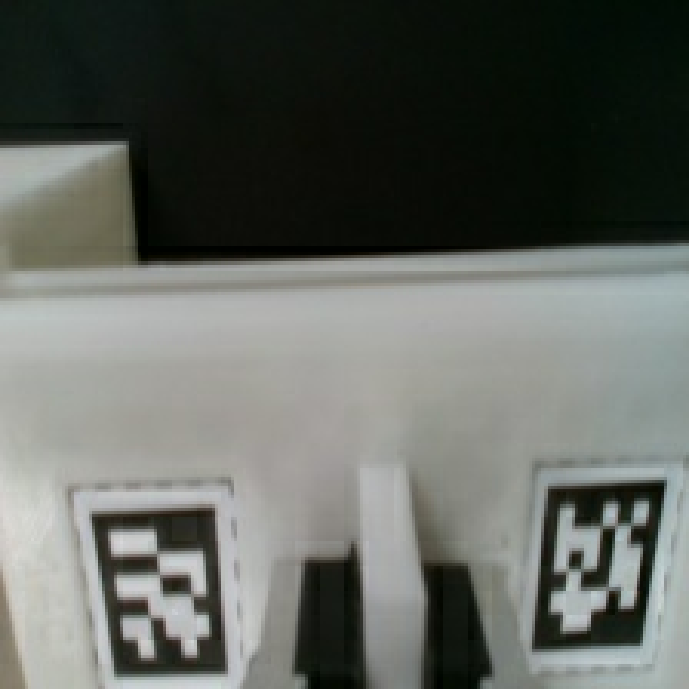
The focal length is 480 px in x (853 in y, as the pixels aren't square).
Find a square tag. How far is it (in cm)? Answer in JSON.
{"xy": [161, 570], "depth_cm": 7.7}
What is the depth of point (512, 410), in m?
0.07
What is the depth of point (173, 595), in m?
0.08
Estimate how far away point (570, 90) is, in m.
0.12
